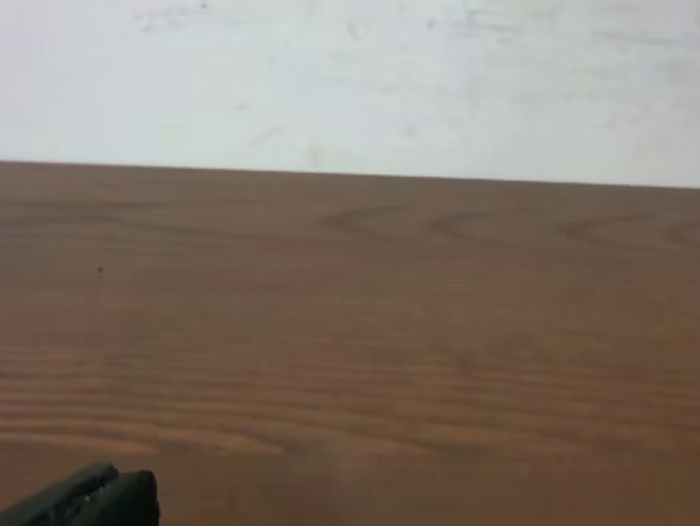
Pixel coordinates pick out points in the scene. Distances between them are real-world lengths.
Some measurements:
Query: Distance from point (489,446) to point (510,169)?
Result: 351 mm
Query: Which is nearest the camera out of point (510,169) and point (489,446)?
Result: Point (489,446)
Query: How far away from the viewer does point (128,59) sit?
Result: 590 mm
Query: From this vantage point, how far off is point (412,22)?
Result: 551 mm
